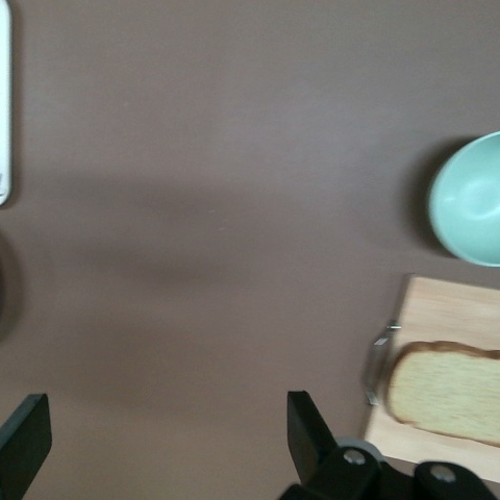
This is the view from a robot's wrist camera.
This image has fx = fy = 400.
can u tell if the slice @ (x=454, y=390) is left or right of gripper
right
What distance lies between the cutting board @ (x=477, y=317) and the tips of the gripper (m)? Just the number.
0.446
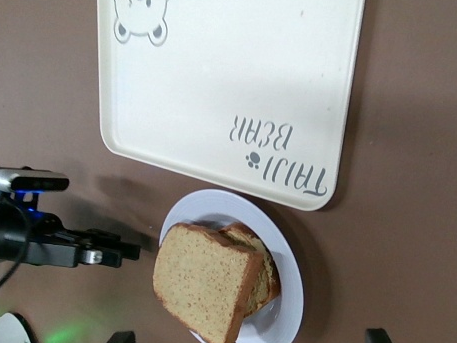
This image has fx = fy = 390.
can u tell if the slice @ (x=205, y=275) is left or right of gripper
left
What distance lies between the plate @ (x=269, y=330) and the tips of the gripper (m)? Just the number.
0.304
